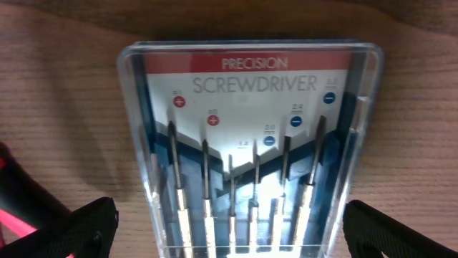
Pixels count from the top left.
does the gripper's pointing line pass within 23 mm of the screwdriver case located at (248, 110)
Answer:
no
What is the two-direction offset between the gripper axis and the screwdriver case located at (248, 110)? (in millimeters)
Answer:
right by 7 mm / up by 42 mm
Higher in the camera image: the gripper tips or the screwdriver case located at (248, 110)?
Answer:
the screwdriver case located at (248, 110)
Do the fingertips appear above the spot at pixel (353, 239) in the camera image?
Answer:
yes
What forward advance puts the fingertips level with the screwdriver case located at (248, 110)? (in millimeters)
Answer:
6 mm
